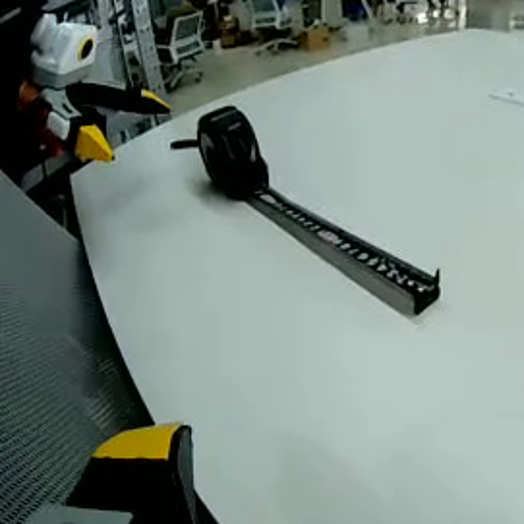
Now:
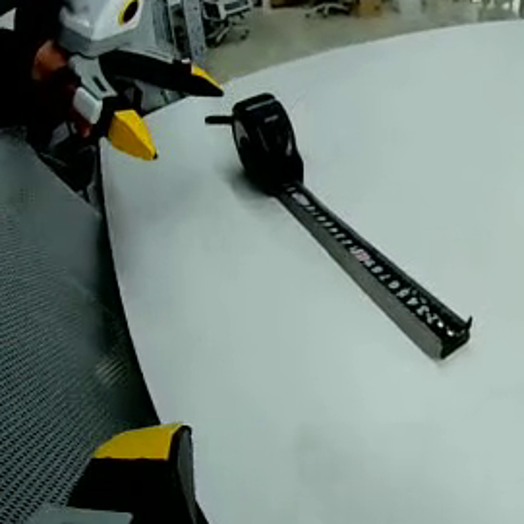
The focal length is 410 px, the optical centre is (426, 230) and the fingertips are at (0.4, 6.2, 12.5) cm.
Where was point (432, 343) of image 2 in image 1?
[404, 301]
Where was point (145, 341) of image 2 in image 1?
[129, 341]
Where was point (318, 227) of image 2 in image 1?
[286, 220]
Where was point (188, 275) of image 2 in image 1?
[166, 277]
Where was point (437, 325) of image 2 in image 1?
[408, 284]
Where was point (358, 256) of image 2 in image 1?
[327, 237]
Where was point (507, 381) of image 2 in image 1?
[482, 330]
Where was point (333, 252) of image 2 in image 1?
[303, 239]
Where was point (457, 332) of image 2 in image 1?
[427, 287]
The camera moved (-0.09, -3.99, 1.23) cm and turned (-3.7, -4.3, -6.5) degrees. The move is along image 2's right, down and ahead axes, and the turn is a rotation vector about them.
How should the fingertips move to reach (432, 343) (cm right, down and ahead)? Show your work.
In image 1: (404, 301)
Lens distortion: small
Corrected for the turn = (404, 301) rotated by (3.7, 4.3, 6.5) degrees = (428, 273)
Parallax in y = 273 - 343 = -70 px
Pixels from centre = 273 - 230 = 43 px
Depth = (focal length · move down - pixels from centre · move ahead) / parallax = (410 · (-3.99) - 43 · 1.23) / (-70) = (-1635.9 - 52.89) / (-70) = -1688.79 / (-70) = 24.1 cm
Right of the camera ≈ 0.3 cm
Down from the camera ≈ 6.8 cm
From the fingertips = (right, down, depth) - fingertips = (0.3, 6.8, 24.1) - (0.4, 6.2, 12.5) = (-0.1, 0.6, 11.6) cm
Would closing now pinch that exact spot? no
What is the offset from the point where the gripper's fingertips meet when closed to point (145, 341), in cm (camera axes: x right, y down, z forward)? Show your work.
In image 1: (129, 341)
Lens distortion: too large to triangulate
Depth by eye ≈ 24.1 cm
Right of the camera ≈ -20.5 cm
Down from the camera ≈ 8.1 cm
From the fingertips = (right, down, depth) - fingertips = (-20.5, 8.1, 24.1) - (0.4, 6.2, 12.5) = (-20.9, 1.9, 11.6) cm
Would closing now pinch that exact spot? no
